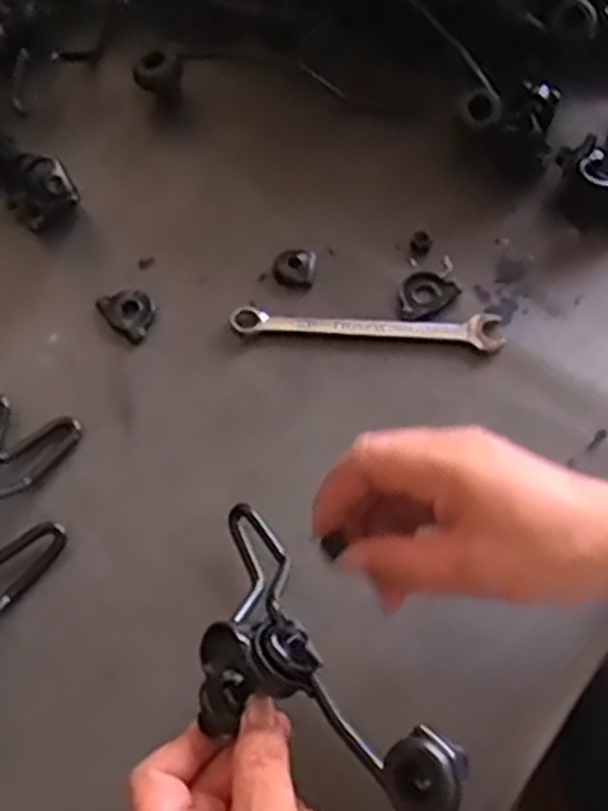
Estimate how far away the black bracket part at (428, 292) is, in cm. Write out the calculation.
Opposite edges: (397, 293), (460, 293)
Real size parallel to the image plane ≈ 4.0 cm
Size in the image = 460 - 397 = 63 px
Focal length ≈ 890 px
Distance from the camera = focal length × real size / size in the image = 890 × 4.0 / 63 = 56.5 cm
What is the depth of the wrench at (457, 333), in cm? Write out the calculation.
Opposite edges: (229, 324), (501, 334)
Real size parallel to the image plane ≈ 16.9 cm
Size in the image = √((501 - 229)² + (334 - 324)²) = 272 px
Distance from the camera = focal length × real size / size in the image = 890 × 16.9 / 272 = 55.3 cm
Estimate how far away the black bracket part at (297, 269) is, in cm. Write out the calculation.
Opposite edges: (271, 269), (316, 268)
Real size parallel to the image plane ≈ 2.9 cm
Size in the image = √((316 - 271)² + (269 - 268)²) = 45 px
Distance from the camera = focal length × real size / size in the image = 890 × 2.9 / 45 = 57.4 cm
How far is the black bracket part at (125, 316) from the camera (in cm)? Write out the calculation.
Opposite edges: (100, 296), (144, 339)
Real size parallel to the image plane ≈ 3.9 cm
Size in the image = √((144 - 100)² + (339 - 296)²) = 62 px
Distance from the camera = focal length × real size / size in the image = 890 × 3.9 / 62 = 56.0 cm
